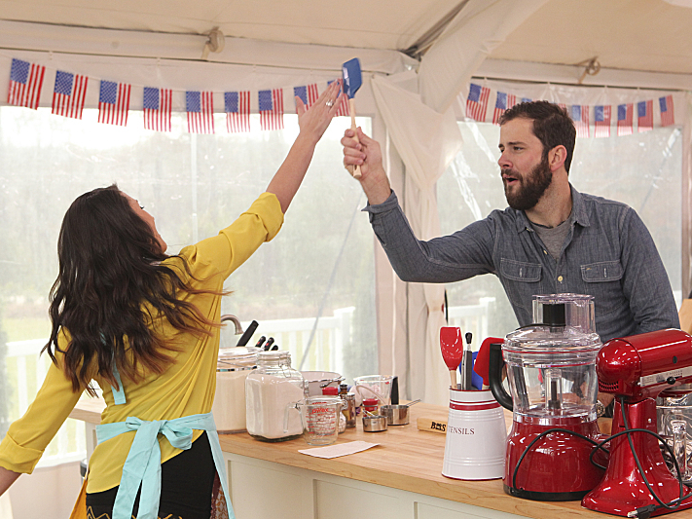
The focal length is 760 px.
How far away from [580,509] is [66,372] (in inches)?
42.8

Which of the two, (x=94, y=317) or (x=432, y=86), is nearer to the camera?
(x=94, y=317)

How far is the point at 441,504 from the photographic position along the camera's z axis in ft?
5.74

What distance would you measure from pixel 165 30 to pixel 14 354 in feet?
5.70

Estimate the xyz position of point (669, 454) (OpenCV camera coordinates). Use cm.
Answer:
(65, 39, 153)

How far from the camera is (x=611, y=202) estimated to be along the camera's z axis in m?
2.31

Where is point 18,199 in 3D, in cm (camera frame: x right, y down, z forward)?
(-155, -29, 362)

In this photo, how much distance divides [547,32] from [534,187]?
262 centimetres

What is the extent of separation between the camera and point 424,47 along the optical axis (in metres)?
4.40

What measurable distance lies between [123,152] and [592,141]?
3.27 meters

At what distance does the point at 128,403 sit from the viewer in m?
1.70

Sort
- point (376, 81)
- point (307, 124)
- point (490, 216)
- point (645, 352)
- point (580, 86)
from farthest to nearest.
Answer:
point (580, 86) > point (376, 81) > point (490, 216) > point (307, 124) > point (645, 352)

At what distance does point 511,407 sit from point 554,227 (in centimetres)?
85

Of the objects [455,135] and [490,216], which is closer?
[490,216]

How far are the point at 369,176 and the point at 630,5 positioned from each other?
3.04 metres

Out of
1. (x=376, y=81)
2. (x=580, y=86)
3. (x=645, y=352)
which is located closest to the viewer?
(x=645, y=352)

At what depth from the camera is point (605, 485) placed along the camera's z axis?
1487mm

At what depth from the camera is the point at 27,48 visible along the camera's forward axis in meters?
3.54

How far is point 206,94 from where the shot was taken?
13.0ft

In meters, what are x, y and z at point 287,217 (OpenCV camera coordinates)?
(-0.33, -0.24, 4.28)

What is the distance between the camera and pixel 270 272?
4.22 metres

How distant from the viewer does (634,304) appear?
221 cm

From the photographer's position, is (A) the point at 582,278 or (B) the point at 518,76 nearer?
(A) the point at 582,278
